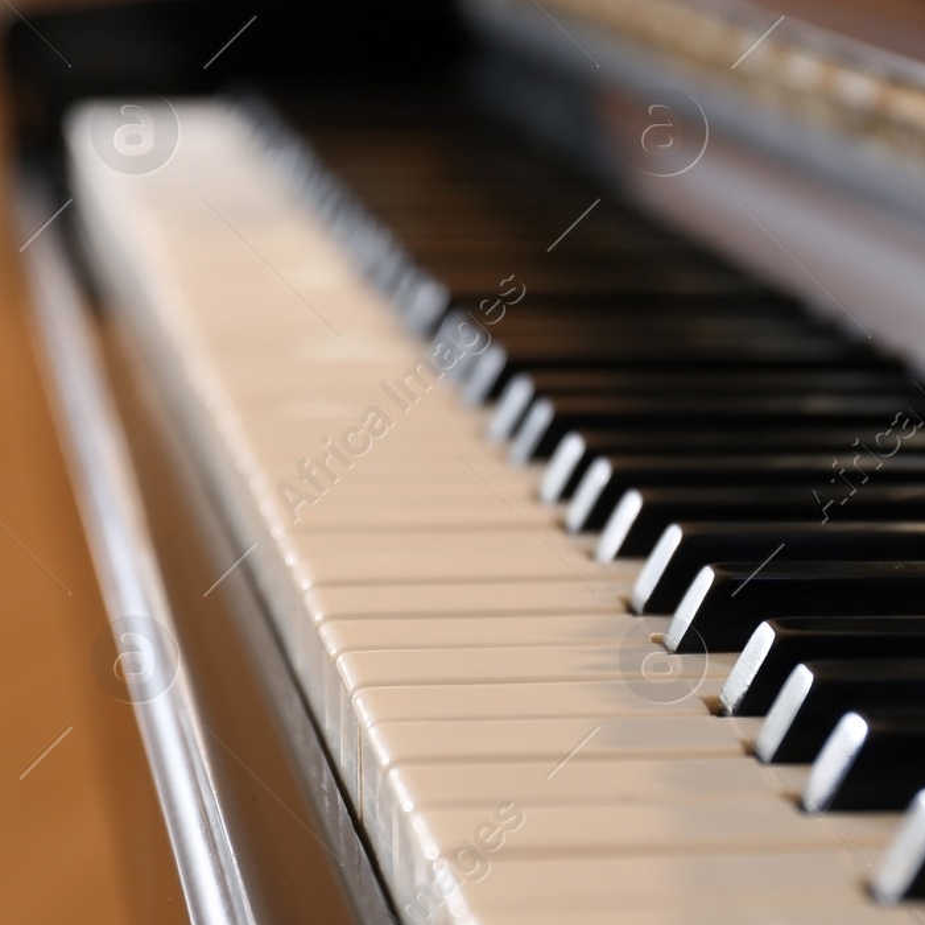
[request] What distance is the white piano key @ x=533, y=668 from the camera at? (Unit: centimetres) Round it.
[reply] 37
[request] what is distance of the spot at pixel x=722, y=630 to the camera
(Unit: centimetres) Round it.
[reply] 38
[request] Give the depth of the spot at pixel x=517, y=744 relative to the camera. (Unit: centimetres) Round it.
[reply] 35
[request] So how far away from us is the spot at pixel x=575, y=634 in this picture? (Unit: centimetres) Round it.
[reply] 39
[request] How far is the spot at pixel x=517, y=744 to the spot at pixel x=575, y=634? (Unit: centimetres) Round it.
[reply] 4
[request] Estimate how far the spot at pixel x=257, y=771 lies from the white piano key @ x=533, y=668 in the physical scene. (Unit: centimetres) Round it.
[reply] 5
